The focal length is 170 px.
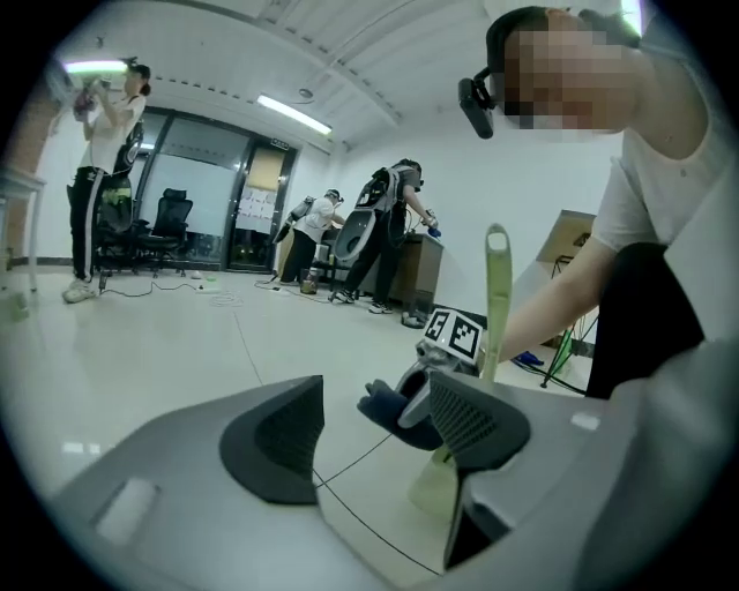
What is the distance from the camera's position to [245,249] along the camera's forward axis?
2.81 metres

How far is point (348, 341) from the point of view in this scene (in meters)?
0.85

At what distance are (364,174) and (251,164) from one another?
7.152 ft

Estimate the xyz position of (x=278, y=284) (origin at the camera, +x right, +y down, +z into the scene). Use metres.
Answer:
(-1.277, -0.113, 2.186)

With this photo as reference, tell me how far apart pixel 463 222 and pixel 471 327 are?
5.942ft

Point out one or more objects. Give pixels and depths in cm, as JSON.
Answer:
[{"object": "cloth", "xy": [397, 412], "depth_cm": 22.4}]

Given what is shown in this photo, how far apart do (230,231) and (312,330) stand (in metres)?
3.03

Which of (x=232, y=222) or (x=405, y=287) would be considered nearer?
(x=405, y=287)

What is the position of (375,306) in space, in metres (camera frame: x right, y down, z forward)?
(0.023, 0.121, 1.538)

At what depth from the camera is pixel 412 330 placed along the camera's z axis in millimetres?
1179

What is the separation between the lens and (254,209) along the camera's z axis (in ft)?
8.97

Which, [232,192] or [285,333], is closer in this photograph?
[285,333]

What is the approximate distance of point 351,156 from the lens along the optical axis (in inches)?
116.01

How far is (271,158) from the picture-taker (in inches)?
103.66

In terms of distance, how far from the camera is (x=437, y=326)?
27.7 cm

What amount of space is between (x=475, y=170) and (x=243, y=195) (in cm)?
369.3

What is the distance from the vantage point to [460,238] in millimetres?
1693

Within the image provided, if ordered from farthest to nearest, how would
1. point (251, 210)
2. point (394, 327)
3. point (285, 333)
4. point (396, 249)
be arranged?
1. point (251, 210)
2. point (396, 249)
3. point (394, 327)
4. point (285, 333)
